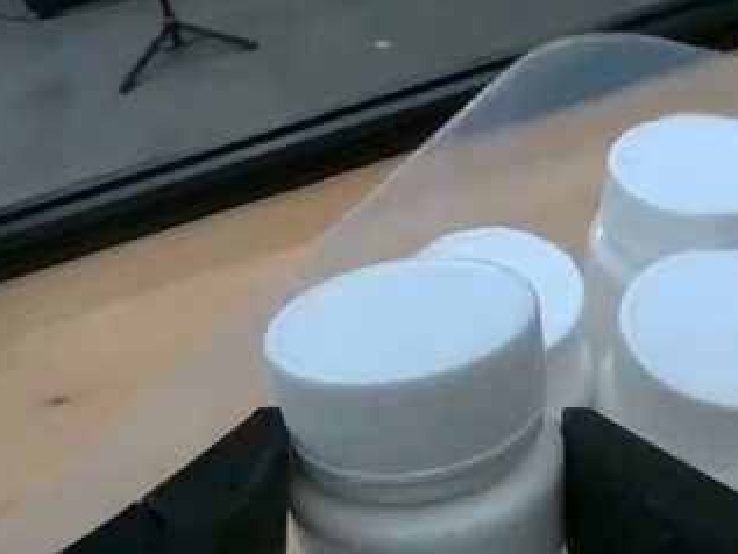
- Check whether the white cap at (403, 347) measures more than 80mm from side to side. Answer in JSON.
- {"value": false}
